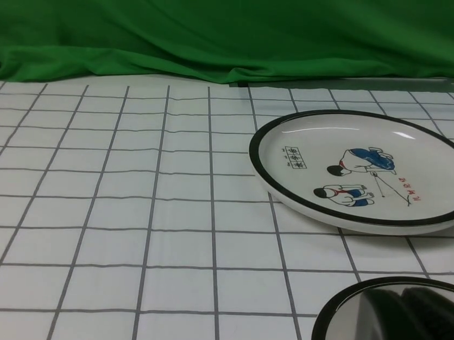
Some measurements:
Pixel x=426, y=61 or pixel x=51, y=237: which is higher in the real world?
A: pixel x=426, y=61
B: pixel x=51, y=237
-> A
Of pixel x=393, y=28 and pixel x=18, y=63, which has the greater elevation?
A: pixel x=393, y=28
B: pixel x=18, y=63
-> A
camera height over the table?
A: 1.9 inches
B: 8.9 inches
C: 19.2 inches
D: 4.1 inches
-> B
